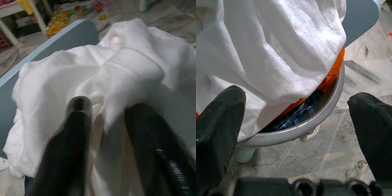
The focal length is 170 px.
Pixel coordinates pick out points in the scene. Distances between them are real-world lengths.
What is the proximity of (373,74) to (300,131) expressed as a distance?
1.208m

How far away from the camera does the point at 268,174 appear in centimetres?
73.4

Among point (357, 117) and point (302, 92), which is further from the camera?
point (302, 92)

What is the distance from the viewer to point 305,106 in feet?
0.994

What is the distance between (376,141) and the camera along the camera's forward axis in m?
0.079

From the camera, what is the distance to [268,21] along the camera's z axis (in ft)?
0.460

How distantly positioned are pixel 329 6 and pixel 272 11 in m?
0.070

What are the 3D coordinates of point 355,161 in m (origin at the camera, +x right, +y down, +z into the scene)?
(0.333, 0.344, 0.934)

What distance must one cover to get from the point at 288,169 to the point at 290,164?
0.024 metres

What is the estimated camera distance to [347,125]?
1.004 meters

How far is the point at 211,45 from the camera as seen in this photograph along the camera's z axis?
0.452 feet

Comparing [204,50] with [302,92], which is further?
[302,92]

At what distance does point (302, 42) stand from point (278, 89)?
0.049 metres

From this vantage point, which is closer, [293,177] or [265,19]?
[265,19]

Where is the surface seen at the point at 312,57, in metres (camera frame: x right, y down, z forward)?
(0.018, -0.040, 0.164)

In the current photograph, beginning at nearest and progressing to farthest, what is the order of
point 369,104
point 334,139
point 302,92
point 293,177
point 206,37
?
point 369,104
point 206,37
point 302,92
point 293,177
point 334,139

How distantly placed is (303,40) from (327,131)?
0.837m

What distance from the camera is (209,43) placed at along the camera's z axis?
5.40 inches

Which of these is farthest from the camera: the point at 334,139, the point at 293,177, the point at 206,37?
the point at 334,139

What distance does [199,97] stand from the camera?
0.162 metres

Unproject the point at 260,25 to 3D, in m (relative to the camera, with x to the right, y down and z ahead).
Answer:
(-0.028, -0.060, 0.137)

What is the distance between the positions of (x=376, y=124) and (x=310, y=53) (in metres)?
0.102

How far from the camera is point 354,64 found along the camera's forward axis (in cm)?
123.8
